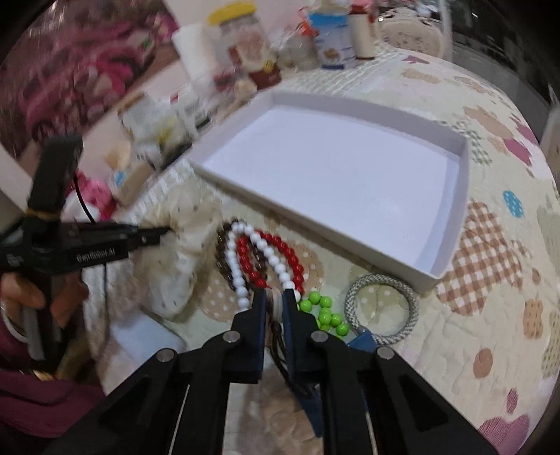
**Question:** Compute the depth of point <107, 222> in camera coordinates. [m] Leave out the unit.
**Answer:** 0.189

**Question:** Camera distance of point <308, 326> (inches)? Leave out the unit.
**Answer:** 3.3

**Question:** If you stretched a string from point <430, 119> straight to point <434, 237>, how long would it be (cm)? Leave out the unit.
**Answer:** 23.3

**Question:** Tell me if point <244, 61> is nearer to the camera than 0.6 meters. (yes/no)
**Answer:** yes

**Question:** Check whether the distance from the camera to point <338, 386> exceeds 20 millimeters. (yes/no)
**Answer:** yes

